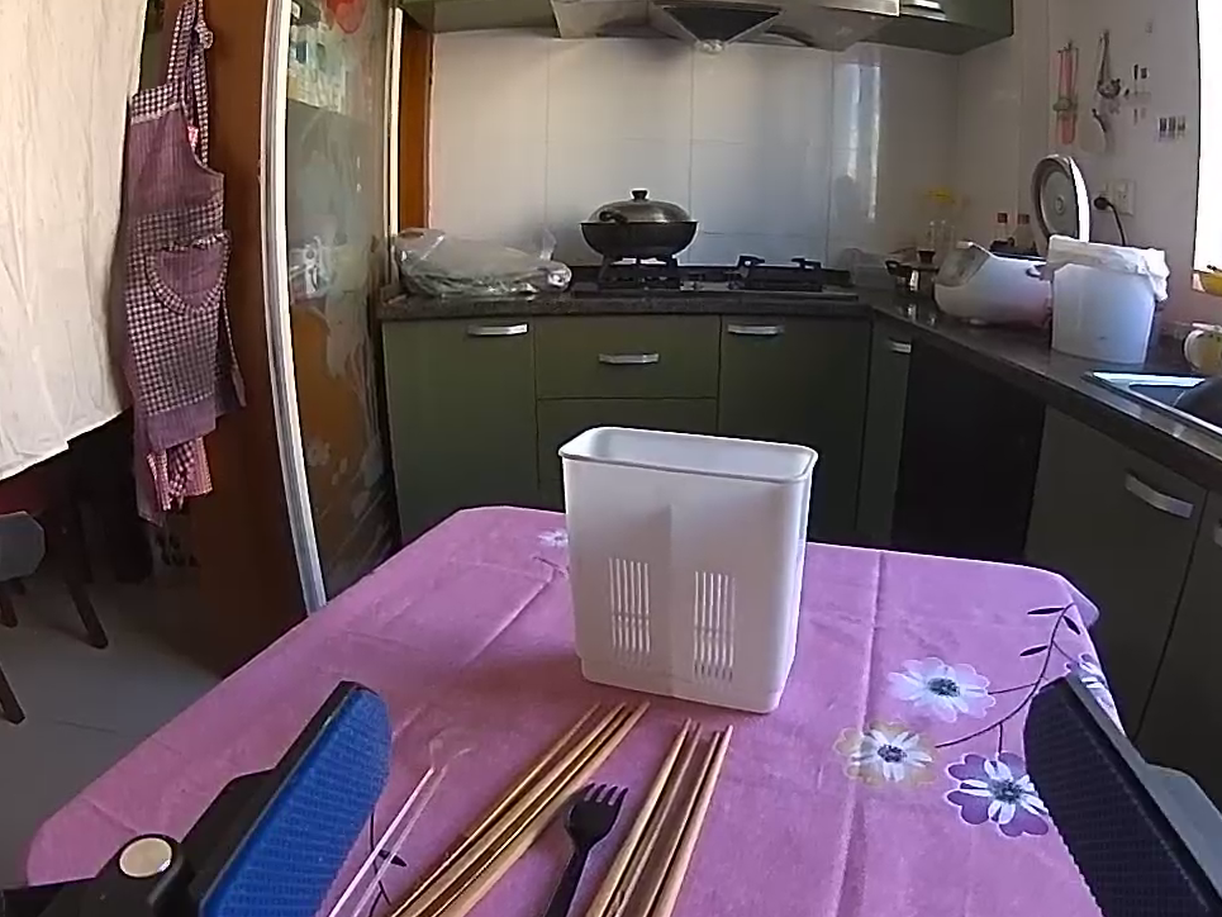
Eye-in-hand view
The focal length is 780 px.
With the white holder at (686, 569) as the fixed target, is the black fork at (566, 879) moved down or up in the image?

up

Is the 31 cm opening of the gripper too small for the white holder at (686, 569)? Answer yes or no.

no

